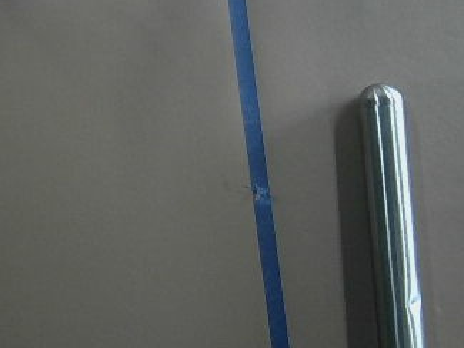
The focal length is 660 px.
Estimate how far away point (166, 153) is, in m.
0.370
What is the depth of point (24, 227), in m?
0.366
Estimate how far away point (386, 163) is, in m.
0.360
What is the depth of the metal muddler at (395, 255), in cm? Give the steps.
True span ≈ 2.2 cm
Endpoints: (375, 257), (416, 255)
Apparent span = √((416 − 375)² + (257 − 255)²) = 41 px
Depth = focal length × true span ÷ apparent span = 660 × 2.2 ÷ 41 = 35.4 cm
